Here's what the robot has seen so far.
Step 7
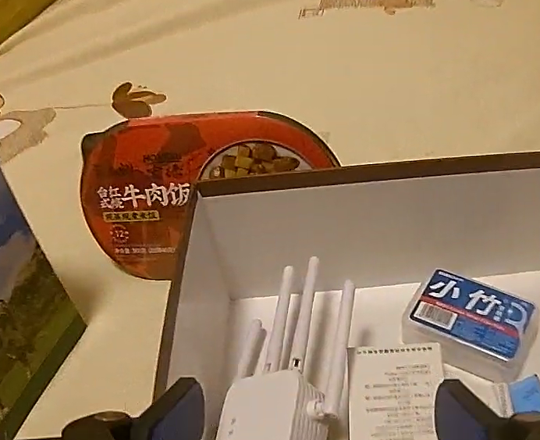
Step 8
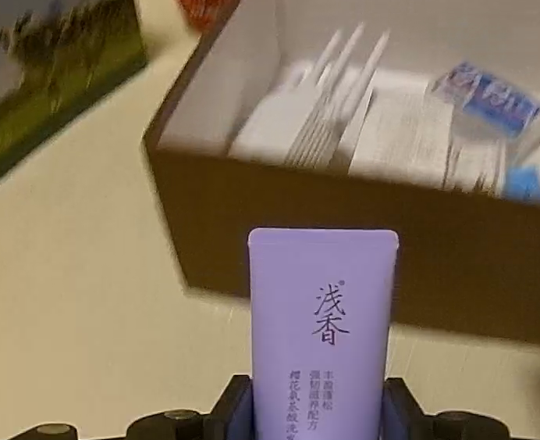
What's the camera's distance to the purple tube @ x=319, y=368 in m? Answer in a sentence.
It's 0.144 meters away.
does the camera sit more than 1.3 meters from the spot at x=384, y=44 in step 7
No
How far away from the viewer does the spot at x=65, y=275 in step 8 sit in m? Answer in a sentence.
It's roughly 0.359 meters from the lens.
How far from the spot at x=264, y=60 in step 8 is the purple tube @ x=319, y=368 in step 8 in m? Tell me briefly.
Roughly 0.330 meters.
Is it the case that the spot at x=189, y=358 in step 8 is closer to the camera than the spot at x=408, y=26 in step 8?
Yes
